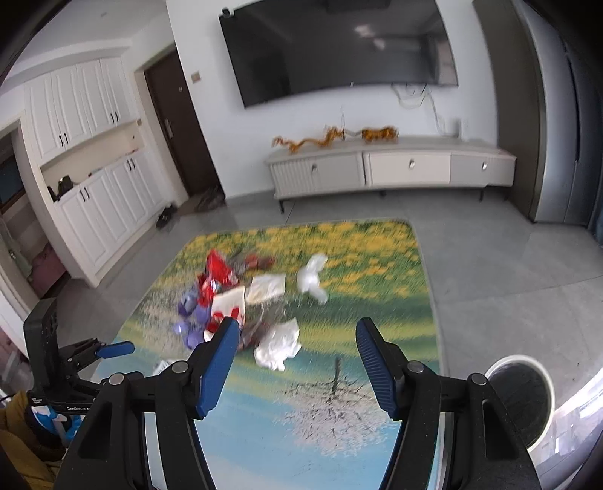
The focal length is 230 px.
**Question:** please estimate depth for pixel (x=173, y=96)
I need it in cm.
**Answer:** Measured from the camera, pixel (x=173, y=96) is 188.9 cm away.

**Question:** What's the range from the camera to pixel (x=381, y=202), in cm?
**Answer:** In camera coordinates, pixel (x=381, y=202) has a depth of 148.2 cm.

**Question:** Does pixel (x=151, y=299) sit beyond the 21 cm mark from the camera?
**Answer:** yep

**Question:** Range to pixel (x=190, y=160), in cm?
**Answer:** Looking through the camera, pixel (x=190, y=160) is about 243.2 cm away.

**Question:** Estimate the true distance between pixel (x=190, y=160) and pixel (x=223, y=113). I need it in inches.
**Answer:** distance from pixel (x=190, y=160) to pixel (x=223, y=113) is roughly 46.9 in

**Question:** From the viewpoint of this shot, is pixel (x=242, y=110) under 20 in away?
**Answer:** nope

